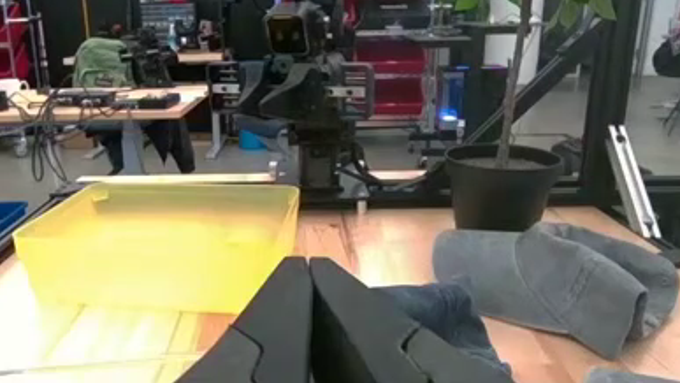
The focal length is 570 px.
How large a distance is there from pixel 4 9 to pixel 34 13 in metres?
0.240

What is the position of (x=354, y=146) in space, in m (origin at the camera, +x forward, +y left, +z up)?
(0.785, -0.015, 0.061)

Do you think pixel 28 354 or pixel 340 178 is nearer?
pixel 28 354

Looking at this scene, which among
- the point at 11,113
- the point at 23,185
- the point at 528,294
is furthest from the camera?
the point at 23,185

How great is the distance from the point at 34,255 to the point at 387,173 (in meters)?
0.558

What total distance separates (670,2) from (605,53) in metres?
3.471

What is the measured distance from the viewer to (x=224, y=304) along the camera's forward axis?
0.514 metres

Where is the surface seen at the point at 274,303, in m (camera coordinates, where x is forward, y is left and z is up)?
(0.082, 0.010, -0.016)

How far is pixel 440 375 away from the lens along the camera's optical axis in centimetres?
6.4

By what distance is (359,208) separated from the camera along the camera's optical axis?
30.93 inches

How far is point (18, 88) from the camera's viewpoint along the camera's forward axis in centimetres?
232.9

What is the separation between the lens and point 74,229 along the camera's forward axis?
60.4 cm

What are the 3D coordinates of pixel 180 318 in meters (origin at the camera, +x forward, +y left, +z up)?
(0.497, 0.145, -0.115)

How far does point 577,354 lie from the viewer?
18.74 inches

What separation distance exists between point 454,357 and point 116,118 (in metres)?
2.174

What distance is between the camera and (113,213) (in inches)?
27.12

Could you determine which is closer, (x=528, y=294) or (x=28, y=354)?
(x=28, y=354)

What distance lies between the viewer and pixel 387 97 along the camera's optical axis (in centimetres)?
416.2

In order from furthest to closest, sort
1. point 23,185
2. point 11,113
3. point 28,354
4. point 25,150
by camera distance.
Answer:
point 25,150
point 23,185
point 11,113
point 28,354

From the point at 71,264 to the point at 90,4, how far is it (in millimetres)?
4360

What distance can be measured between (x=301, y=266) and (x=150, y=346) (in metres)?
0.403

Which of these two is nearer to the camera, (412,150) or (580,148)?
(580,148)

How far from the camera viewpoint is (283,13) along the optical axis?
0.589 metres
